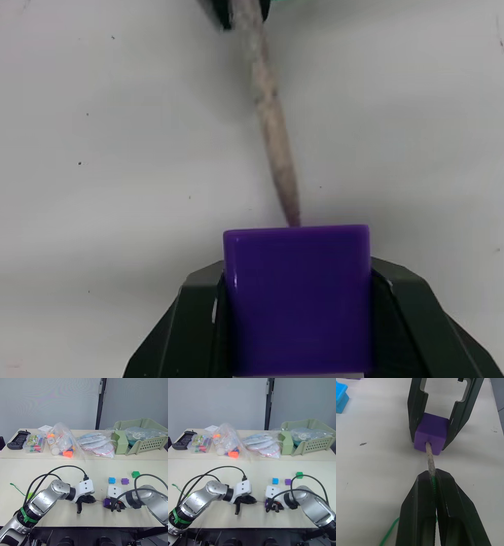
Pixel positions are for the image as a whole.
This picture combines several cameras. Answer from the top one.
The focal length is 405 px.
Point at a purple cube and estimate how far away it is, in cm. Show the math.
Pixel: (298, 296)
Edges: (296, 228), (302, 374)
Size in pixels = sqrt((302 - 296)^2 + (374 - 228)^2) = 146 px
Actual size ≈ 2.8 cm
Depth = focal length * actual size / size in pixels = 405 * 2.8 / 146 = 7.8 cm
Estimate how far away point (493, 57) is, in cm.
11.6
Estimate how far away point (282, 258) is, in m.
0.08
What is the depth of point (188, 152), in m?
0.11
